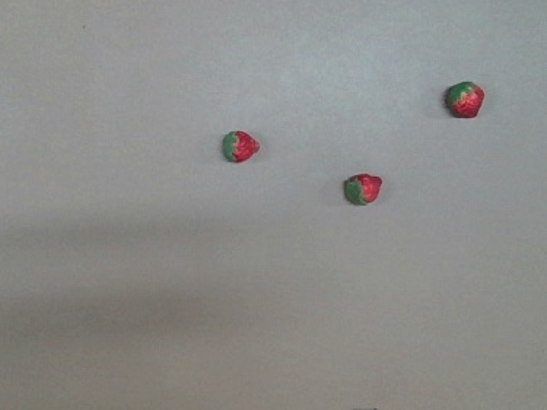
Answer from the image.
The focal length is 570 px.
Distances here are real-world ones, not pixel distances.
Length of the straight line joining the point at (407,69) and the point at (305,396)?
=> 36.2 centimetres
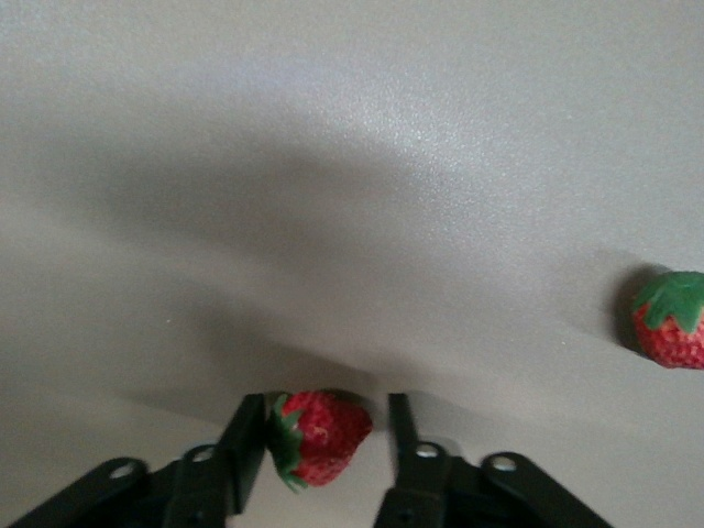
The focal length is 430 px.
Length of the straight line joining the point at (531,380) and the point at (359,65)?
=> 12.5 centimetres
